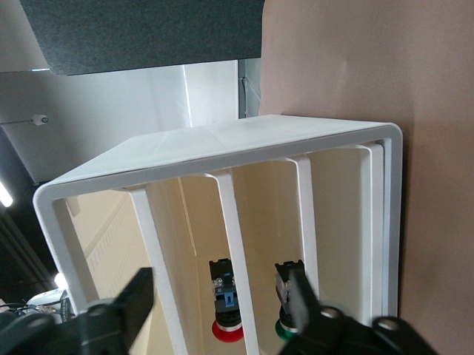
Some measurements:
* **fingertip-to-button at (226, 303) distance:** 0.126 meters
